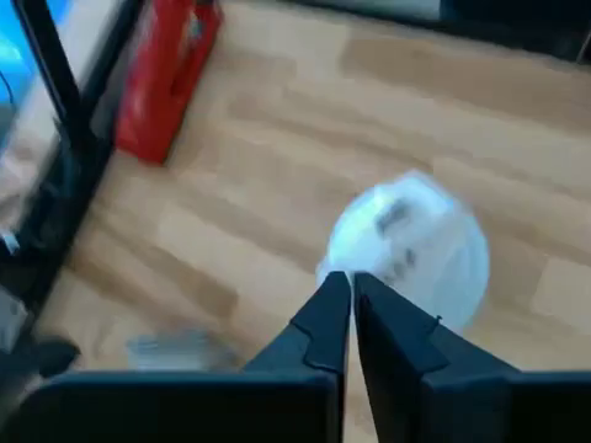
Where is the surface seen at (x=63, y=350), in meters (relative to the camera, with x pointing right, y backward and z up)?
(-0.124, -0.219, -0.069)

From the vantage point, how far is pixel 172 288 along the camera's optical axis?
15.66 inches

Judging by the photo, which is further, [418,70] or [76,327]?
[76,327]

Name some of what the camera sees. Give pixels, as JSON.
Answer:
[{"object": "upright green metal duster can", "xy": [406, 251]}]

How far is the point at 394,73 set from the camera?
0.342 m

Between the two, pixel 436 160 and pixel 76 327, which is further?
pixel 76 327

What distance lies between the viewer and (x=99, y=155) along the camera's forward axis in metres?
0.451

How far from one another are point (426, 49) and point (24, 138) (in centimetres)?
49.9

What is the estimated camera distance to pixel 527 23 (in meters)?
0.304

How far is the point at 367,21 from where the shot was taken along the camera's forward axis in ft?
1.184

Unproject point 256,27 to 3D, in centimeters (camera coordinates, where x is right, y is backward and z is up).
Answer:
(-3.9, -41.1, 19.8)

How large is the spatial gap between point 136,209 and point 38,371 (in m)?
0.252

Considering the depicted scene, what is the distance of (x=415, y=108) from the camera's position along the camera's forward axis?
0.330m

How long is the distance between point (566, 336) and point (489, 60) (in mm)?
216

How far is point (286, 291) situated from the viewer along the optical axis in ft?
1.142

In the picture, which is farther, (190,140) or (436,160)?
(190,140)

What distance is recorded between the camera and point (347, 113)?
0.353 m

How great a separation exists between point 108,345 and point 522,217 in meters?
0.406
